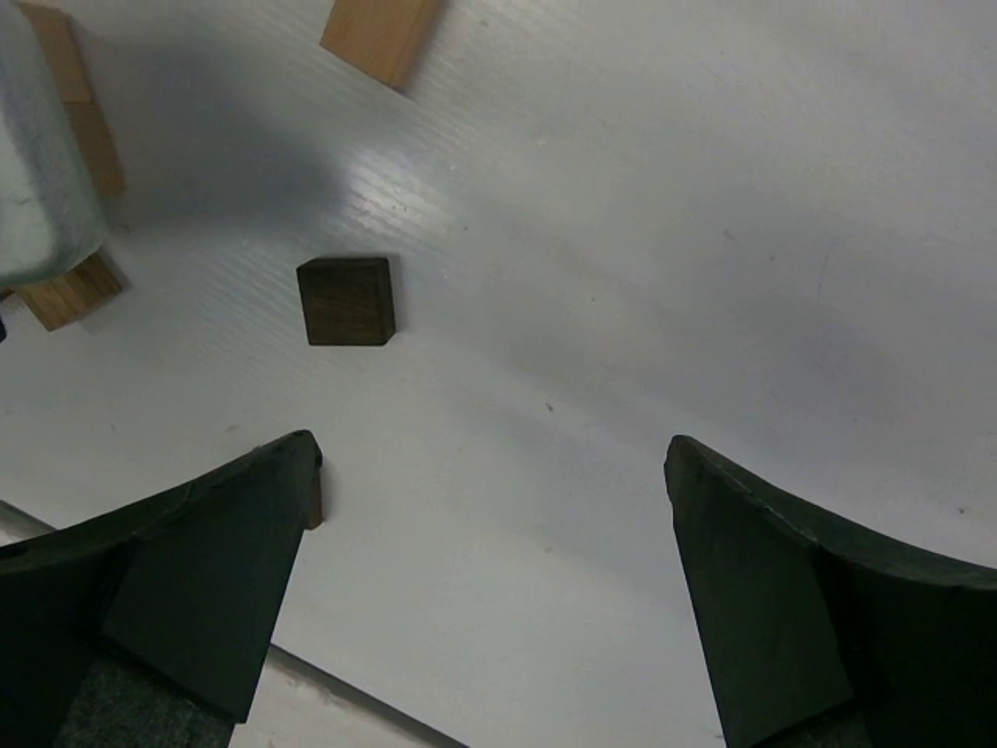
closest to cam between the longer light tan wood block @ (379, 35) and the dark square block @ (348, 303)?
Answer:
The longer light tan wood block, by the look of it.
will need to grip the dark square block @ (348, 303), how wide is it
Answer:
Around 3.2 cm, I'd say.
